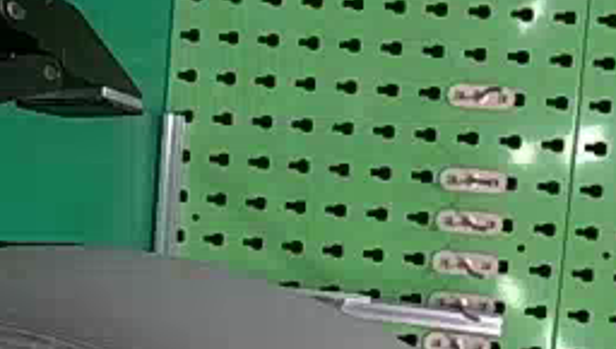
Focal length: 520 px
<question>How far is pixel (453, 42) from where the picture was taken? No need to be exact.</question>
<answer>61 cm</answer>
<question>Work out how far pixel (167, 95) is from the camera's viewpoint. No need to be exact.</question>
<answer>66 cm</answer>
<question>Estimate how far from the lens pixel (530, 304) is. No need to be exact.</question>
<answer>59 cm</answer>
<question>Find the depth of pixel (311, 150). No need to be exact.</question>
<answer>63 cm</answer>
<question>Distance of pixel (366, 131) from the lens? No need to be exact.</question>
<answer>62 cm</answer>
